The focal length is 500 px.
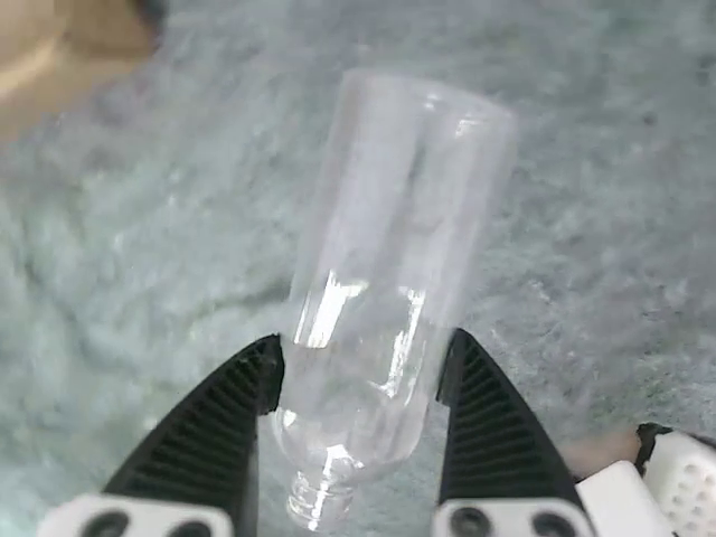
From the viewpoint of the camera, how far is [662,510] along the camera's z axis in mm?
207

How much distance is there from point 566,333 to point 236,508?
155 mm

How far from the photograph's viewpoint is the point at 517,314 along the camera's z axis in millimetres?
198

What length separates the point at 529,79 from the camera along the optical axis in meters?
0.166

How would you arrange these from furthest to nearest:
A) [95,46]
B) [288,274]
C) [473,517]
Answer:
[288,274] → [95,46] → [473,517]

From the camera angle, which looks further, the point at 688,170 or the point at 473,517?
the point at 688,170

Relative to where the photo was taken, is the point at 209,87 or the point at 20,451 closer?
the point at 209,87

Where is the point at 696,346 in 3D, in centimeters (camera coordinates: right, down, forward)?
(12.9, 3.0, 19.9)

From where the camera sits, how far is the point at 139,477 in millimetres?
81

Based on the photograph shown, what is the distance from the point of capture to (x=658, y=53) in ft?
0.527

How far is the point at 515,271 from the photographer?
0.628ft

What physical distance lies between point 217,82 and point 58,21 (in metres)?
0.051

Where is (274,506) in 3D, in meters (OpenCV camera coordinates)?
(-0.045, 0.115, 0.246)

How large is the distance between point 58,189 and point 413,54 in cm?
13.9

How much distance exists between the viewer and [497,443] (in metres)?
0.096

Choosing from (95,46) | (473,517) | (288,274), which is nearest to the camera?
(473,517)

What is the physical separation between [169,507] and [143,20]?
15.4cm

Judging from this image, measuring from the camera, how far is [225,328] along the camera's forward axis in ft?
0.687

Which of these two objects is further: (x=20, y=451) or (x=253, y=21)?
(x=20, y=451)

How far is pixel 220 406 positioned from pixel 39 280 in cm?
15.0

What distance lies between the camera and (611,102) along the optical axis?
167 millimetres

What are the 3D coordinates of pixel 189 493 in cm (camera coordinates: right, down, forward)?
(-2.9, 3.6, 8.1)

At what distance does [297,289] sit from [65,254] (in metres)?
0.093
